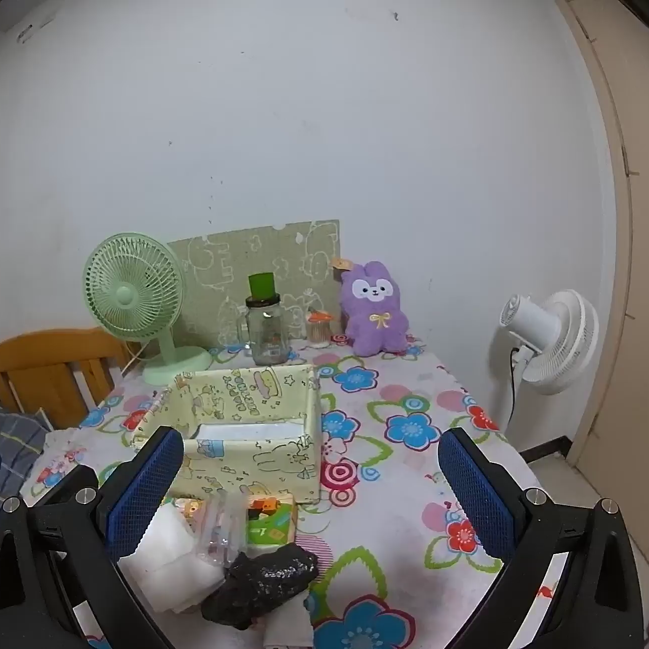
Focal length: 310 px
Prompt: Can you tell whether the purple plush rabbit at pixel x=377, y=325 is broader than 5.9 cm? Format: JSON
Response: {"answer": true}

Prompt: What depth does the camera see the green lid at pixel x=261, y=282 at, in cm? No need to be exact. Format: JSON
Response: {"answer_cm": 59}

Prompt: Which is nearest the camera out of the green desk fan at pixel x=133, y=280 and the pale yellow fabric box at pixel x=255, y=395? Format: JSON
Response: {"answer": "pale yellow fabric box"}

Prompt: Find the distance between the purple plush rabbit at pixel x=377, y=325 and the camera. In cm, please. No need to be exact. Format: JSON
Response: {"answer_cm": 62}

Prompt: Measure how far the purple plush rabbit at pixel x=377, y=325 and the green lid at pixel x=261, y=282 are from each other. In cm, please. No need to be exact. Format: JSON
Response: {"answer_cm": 25}

